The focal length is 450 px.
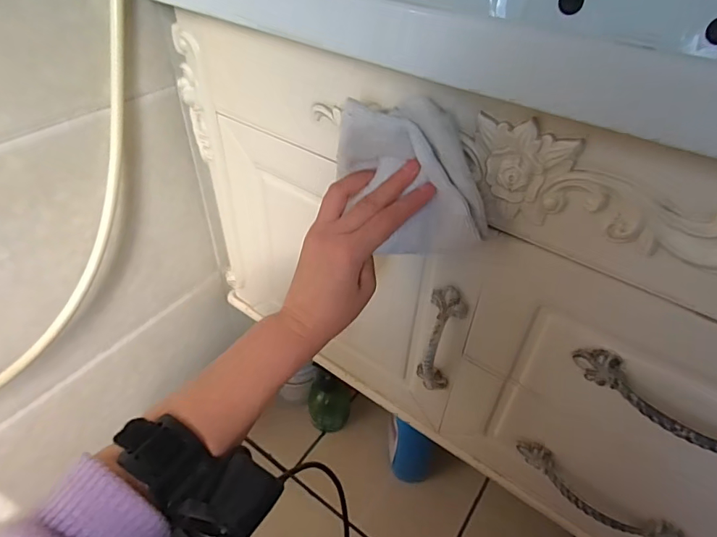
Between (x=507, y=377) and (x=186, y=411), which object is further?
(x=507, y=377)

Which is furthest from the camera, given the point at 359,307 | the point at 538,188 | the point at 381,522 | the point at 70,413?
the point at 381,522

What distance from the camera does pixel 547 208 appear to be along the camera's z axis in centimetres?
31.3

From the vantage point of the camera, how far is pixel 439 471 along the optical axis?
0.863 meters

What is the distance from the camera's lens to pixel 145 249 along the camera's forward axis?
59.3 cm

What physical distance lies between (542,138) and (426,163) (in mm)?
78

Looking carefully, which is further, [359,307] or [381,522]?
[381,522]

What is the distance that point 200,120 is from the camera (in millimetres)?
524

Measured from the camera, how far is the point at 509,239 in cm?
35.0

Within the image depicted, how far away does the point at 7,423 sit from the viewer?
0.557 meters

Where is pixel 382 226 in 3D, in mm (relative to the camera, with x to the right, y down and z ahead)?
(19, -33, 338)

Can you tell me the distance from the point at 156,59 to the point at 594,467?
66.6cm

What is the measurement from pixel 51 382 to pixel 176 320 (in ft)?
0.583

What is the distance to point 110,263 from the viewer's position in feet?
1.831

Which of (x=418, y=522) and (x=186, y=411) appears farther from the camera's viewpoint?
(x=418, y=522)

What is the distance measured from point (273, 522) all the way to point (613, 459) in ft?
1.940

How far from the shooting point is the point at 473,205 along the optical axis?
0.318 m

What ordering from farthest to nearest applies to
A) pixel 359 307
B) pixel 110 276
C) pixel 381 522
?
pixel 381 522, pixel 110 276, pixel 359 307

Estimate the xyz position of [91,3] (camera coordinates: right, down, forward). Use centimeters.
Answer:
(-24.8, -24.7, 41.2)

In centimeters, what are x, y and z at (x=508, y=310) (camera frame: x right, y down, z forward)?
(13.2, 3.6, 39.3)

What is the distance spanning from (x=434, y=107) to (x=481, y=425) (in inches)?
14.63

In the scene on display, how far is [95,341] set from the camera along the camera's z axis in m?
0.607

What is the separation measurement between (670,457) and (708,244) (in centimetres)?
27.6
